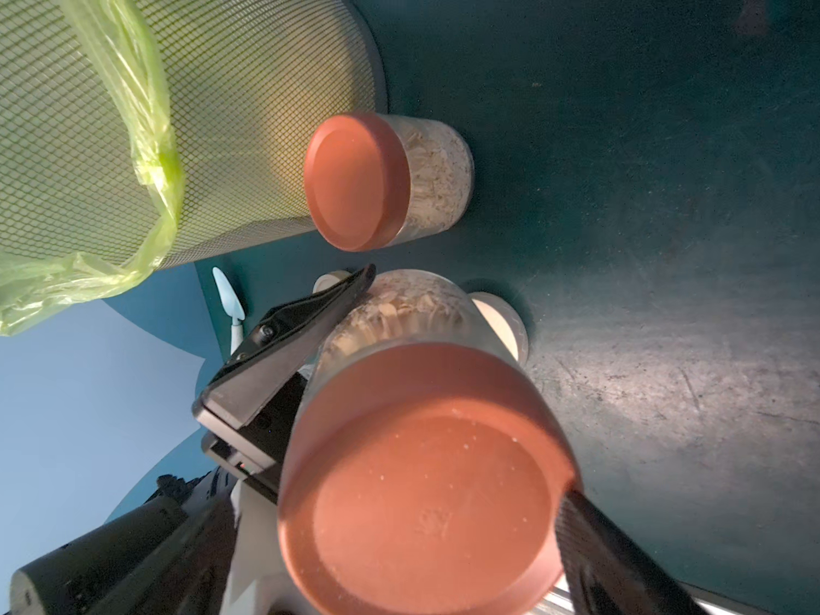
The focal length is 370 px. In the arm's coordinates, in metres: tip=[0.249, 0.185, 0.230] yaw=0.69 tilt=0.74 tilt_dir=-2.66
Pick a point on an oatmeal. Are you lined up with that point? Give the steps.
Oatmeal: at (398, 310)
Spot straight below the gripper: (391, 517)
Offset right in the image: about -0.030 m
Offset up in the image: about 0.038 m
Image right, in the arm's axes = (cos(yaw), sin(yaw)) = (cos(0.69), sin(0.69)) = (0.771, 0.637)
Image up, in the arm's axes = (-sin(yaw), cos(yaw)) = (-0.637, 0.771)
Move = offset right * image right + offset up * image up = -0.030 * (0.771, 0.637) + 0.038 * (-0.637, 0.771) = (-0.047, 0.010) m
Goal = tip + move = (0.249, 0.185) + (-0.047, 0.010) = (0.202, 0.195) m
Length of the move = sqrt((-0.047)^2 + 0.010^2) = 0.048 m
Lined up (within 0.02 m)? 0.048 >= 0.02, so no
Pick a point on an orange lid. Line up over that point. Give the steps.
Orange lid: at (425, 499)
Spot straight below the gripper: (391, 517)
Offset right in the image: about 0.007 m
Offset up in the image: about 0.006 m
Image right, in the arm's axes = (cos(yaw), sin(yaw)) = (cos(0.69), sin(0.69)) = (0.771, 0.637)
Image up, in the arm's axes = (-sin(yaw), cos(yaw)) = (-0.637, 0.771)
Move = offset right * image right + offset up * image up = 0.007 * (0.771, 0.637) + 0.006 * (-0.637, 0.771) = (0.002, 0.009) m
Goal = tip + move = (0.249, 0.185) + (0.002, 0.009) = (0.251, 0.194) m
Length of the move = sqrt(0.002^2 + 0.009^2) = 0.009 m
Lined up before moving (within 0.02 m)? 0.009 < 0.02, so yes
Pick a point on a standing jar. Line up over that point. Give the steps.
Standing jar: at (431, 176)
Spot straight below the gripper: (391, 517)
Offset right in the image: about -0.105 m, ignoring height (the point only appears right of the landing spot because of the viewpoint)
Offset up in the image: about 0.077 m
Image right, in the arm's axes = (cos(yaw), sin(yaw)) = (cos(0.69), sin(0.69)) = (0.771, 0.637)
Image up, in the arm's axes = (-sin(yaw), cos(yaw)) = (-0.637, 0.771)
Move = offset right * image right + offset up * image up = -0.105 * (0.771, 0.637) + 0.077 * (-0.637, 0.771) = (-0.130, -0.008) m
Goal = tip + move = (0.249, 0.185) + (-0.130, -0.008) = (0.119, 0.177) m
Length of the move = sqrt((-0.130)^2 + (-0.008)^2) = 0.130 m
Lined up before moving (within 0.02 m)? 0.130 >= 0.02, so no
